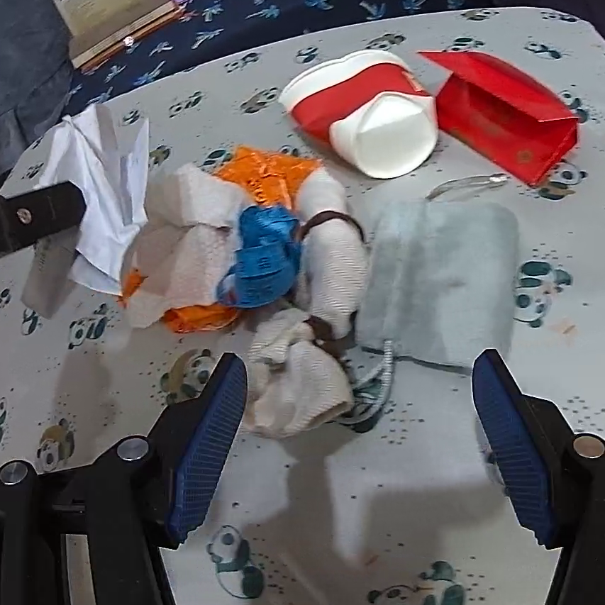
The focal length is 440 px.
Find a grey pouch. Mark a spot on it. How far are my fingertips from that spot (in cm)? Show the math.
Where the fingertips would meet: pixel (363, 373), depth ≈ 12.9 cm
Grey pouch: pixel (442, 272), depth ≈ 18.2 cm
Forward = object depth - fingertip depth = 18.2 - 12.9 = 5.3 cm
Right of the fingertips ≈ 3.4 cm
Down from the fingertips ≈ -2.8 cm
Total distance = sqrt(forward^2 + right^2 + down^2) = sqrt(5.3^2 + 3.4^2 + (-2.8)^2) = 6.9 cm
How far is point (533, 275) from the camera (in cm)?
19.2
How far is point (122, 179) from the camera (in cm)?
16.7
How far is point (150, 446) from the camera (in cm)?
7.3
